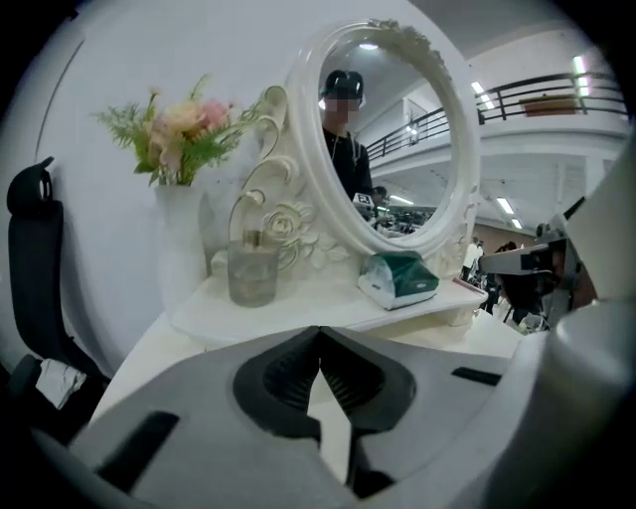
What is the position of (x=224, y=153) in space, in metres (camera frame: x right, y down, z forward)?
(-0.129, -0.136, 0.164)

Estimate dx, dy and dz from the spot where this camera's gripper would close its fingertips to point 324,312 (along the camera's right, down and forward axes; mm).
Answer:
(1, 28, 86)

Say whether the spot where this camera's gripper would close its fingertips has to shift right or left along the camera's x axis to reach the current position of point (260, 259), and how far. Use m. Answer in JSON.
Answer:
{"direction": "left", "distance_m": 0.076}

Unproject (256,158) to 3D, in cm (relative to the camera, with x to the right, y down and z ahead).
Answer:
(-9.6, -14.8, 20.3)

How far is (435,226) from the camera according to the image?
13.70 inches

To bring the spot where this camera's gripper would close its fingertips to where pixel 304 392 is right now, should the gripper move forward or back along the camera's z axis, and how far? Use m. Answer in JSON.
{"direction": "back", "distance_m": 0.031}

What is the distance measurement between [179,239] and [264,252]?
0.144 metres

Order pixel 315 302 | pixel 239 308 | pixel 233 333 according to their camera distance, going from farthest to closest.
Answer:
1. pixel 315 302
2. pixel 239 308
3. pixel 233 333

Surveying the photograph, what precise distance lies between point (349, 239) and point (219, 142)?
243 millimetres

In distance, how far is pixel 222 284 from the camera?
0.703 ft

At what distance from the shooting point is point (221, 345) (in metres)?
0.123

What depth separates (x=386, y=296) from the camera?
216 mm

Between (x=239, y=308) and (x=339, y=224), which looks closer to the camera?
(x=239, y=308)

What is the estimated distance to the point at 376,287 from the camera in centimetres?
23.3

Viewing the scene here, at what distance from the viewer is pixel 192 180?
0.170 m

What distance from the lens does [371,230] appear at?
10.68 inches

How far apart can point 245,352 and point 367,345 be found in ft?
0.213

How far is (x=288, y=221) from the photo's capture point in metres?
0.225

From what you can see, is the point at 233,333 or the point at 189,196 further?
the point at 189,196

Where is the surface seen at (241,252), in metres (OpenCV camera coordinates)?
(-0.088, -0.001, 0.163)

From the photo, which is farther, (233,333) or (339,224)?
(339,224)

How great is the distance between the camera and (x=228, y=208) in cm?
24.4

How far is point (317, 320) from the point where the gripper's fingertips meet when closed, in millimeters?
76

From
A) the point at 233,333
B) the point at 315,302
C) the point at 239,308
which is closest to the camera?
the point at 233,333

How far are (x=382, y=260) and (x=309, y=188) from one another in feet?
0.547

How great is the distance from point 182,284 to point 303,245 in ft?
0.695

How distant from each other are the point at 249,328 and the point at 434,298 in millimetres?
350
